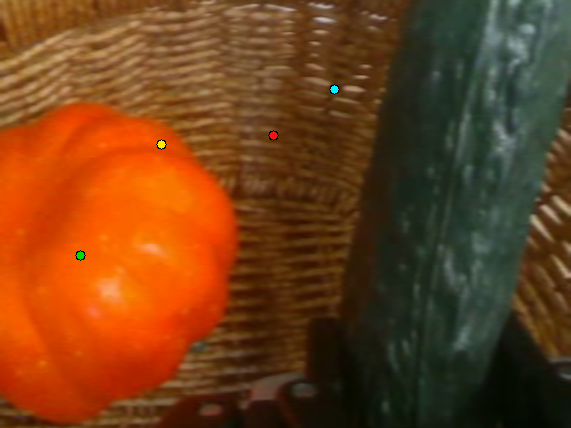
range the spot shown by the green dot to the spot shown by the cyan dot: 10 centimetres
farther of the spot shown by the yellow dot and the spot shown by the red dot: the spot shown by the red dot
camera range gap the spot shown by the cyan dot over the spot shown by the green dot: 6 centimetres
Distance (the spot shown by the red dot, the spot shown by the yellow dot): 6 centimetres
